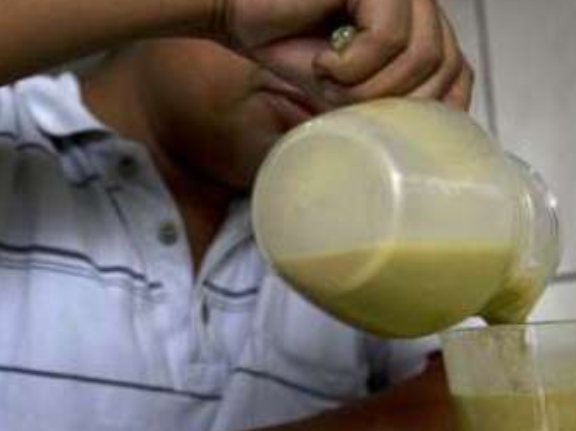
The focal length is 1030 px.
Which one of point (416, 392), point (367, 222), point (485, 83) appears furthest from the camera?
point (485, 83)

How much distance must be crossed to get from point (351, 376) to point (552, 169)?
1.41 ft

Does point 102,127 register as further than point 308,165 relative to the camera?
Yes

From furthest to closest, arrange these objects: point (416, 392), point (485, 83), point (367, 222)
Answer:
1. point (485, 83)
2. point (416, 392)
3. point (367, 222)

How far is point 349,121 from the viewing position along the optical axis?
0.46 metres

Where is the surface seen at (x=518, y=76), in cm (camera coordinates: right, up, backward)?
(25, 15, -119)

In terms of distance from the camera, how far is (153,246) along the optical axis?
0.73 m

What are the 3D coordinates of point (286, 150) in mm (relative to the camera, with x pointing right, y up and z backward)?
(-1, 29, -474)

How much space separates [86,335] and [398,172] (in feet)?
1.10

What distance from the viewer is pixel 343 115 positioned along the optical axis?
0.46 meters

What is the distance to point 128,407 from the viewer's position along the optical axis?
699 mm

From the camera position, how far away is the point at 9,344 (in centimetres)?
69

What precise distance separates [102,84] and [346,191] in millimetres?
436

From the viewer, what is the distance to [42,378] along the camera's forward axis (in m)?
0.69

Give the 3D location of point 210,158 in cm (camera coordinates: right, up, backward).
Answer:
(-6, 4, -75)

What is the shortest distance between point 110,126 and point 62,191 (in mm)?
102

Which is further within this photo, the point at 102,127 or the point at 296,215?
the point at 102,127

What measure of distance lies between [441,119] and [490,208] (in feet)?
0.15

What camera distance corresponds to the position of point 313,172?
0.46 m

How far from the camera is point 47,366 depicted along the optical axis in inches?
27.1

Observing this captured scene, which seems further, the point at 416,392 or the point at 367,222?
the point at 416,392

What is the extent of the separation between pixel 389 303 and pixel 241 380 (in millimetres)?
294

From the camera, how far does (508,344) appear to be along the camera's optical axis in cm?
51
